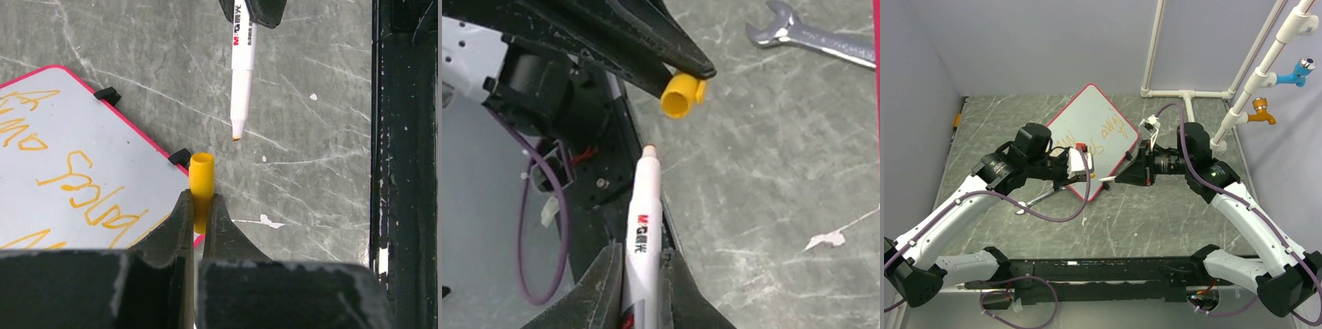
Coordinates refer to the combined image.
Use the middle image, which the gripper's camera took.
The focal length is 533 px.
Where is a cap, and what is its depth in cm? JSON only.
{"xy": [681, 94], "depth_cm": 18.4}
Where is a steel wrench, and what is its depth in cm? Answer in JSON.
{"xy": [809, 32], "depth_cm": 48.1}
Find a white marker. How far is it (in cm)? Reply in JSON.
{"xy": [643, 215], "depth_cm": 14.7}
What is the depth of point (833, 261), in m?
0.408
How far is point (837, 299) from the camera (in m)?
0.397
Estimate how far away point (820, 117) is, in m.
0.453
